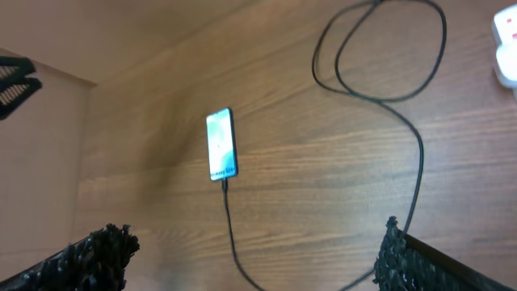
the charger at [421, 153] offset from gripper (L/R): 0.243 m to the right
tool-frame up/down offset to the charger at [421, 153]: 0.102 m down
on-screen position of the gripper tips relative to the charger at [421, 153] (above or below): below
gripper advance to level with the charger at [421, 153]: 0.275 m
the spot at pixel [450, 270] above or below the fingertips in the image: below
